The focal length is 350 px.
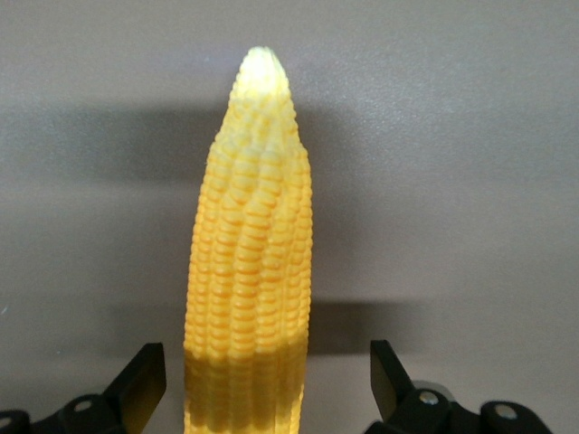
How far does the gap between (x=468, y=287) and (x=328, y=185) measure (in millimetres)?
78

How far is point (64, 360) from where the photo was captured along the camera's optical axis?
168 mm

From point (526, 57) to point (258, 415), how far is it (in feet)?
0.550

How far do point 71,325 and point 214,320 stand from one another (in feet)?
0.299

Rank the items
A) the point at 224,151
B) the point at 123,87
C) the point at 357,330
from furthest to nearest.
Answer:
the point at 357,330 → the point at 123,87 → the point at 224,151

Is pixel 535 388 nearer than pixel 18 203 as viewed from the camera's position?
No

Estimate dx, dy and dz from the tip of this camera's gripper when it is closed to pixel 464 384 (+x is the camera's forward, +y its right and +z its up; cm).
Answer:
(0.5, 9.5, -2.1)

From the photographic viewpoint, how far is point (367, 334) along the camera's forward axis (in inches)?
6.43

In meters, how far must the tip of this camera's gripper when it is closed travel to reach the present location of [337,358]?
0.034

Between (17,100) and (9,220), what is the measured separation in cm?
5.1

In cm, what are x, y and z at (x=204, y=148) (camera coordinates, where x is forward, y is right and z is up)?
(14.3, -3.5, 2.8)

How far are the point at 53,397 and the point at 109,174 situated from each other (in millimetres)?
120

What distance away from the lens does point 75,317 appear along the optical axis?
0.532ft

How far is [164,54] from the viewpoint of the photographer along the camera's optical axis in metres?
0.134

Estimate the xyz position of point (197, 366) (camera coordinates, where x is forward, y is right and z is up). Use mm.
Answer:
(124, -34, -53)

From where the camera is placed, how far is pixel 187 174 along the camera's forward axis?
0.476 feet

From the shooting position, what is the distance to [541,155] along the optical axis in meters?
0.142

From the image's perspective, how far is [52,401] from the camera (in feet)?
0.572

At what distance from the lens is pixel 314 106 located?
0.138 meters

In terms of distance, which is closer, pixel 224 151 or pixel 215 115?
pixel 224 151

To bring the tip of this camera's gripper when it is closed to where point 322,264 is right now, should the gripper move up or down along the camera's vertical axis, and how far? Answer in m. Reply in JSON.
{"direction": "up", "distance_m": 0.039}

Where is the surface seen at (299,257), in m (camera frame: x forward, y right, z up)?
(0.120, 0.003, -0.013)

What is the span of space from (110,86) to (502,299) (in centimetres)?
19.1

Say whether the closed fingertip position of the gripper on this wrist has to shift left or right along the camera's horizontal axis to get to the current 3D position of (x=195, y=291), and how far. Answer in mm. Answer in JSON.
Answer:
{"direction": "left", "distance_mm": 23}

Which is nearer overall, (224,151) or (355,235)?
(224,151)

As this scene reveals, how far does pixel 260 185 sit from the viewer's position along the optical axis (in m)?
0.112

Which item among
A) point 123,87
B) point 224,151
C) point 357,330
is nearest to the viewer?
point 224,151
